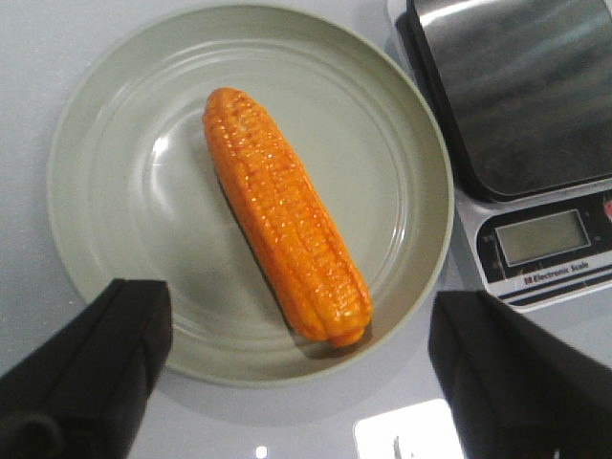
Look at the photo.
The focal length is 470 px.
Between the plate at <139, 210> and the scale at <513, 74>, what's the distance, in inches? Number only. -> 8.7
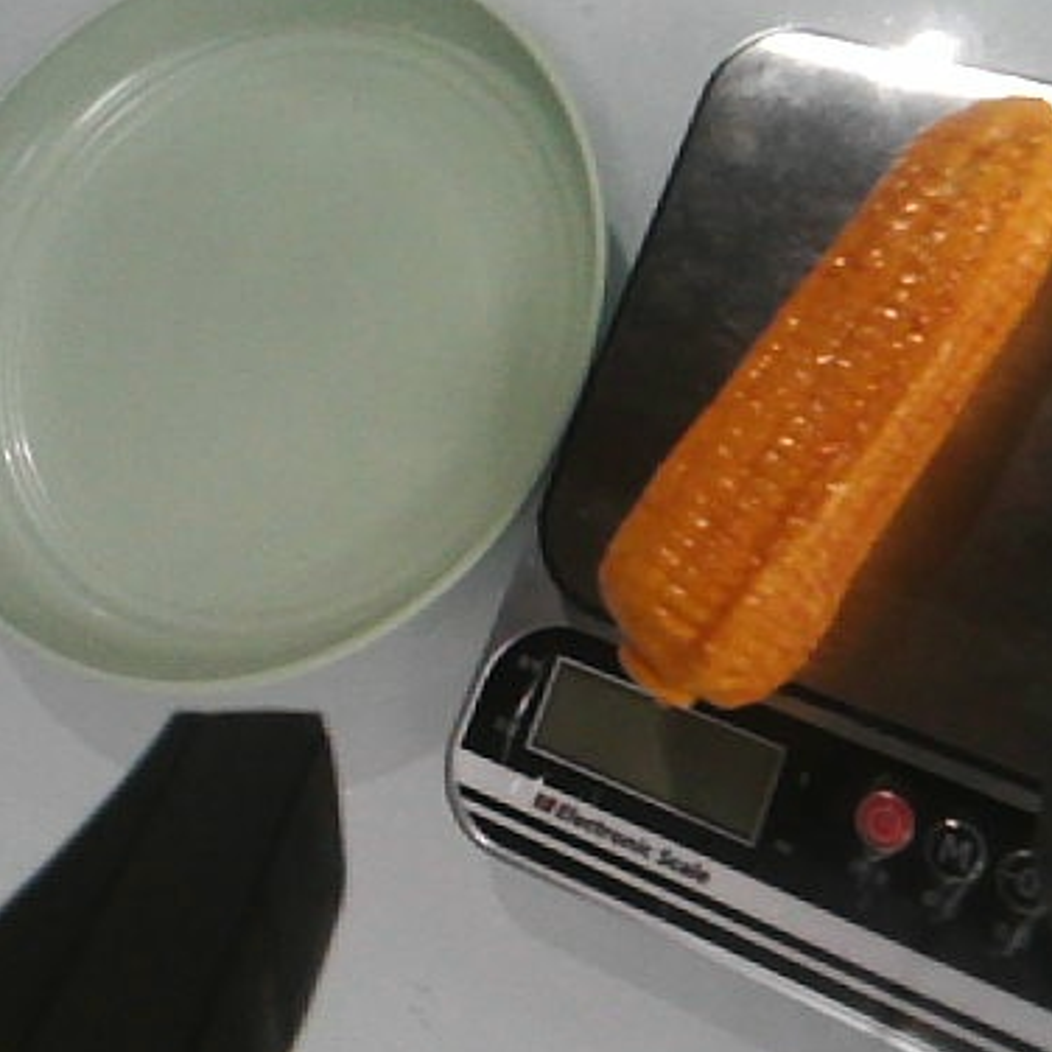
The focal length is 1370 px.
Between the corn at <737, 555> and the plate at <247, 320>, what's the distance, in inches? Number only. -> 7.1
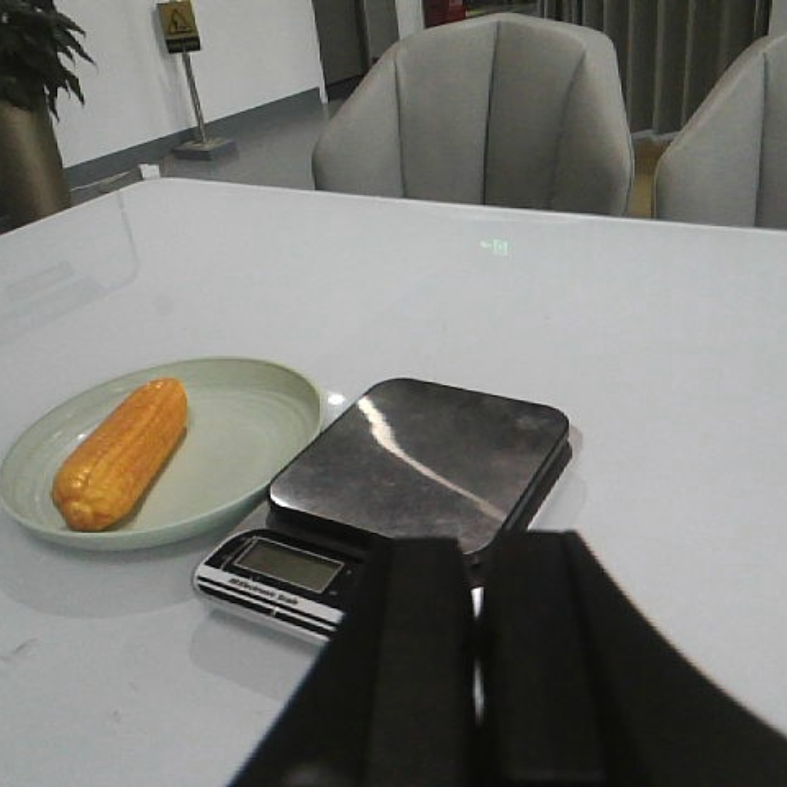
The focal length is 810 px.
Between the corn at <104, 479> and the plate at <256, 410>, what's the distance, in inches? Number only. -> 5.1
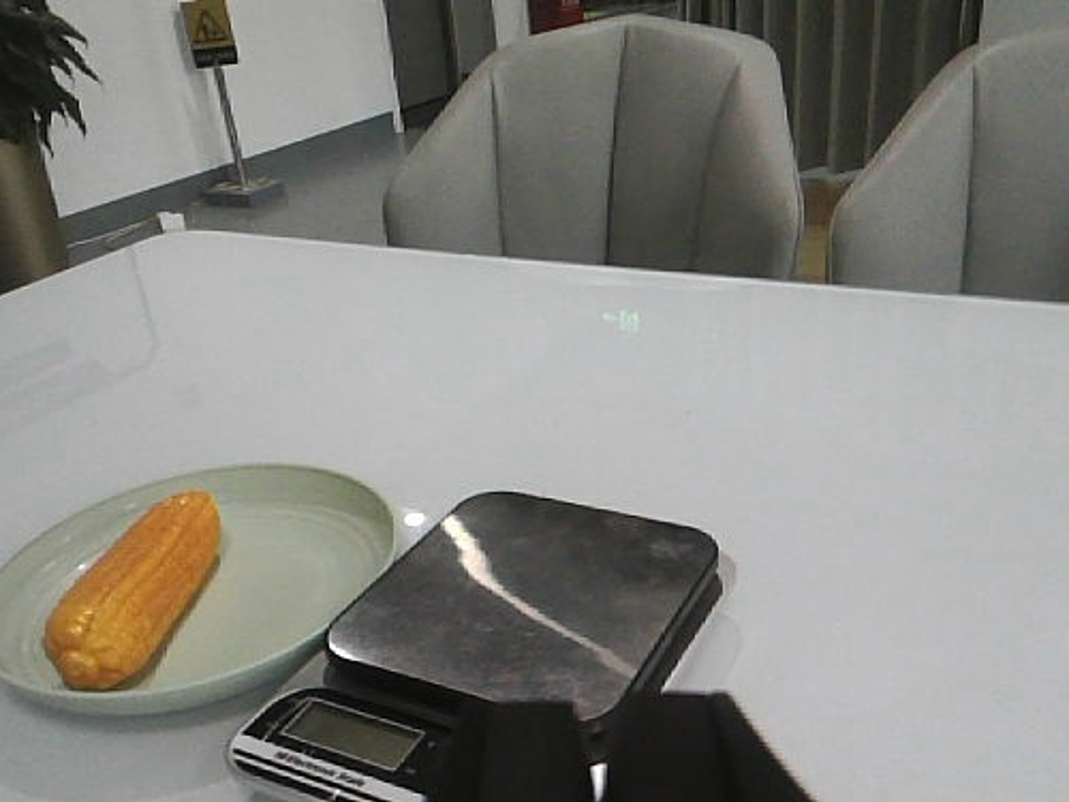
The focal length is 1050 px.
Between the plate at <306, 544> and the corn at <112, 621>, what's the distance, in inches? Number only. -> 4.8
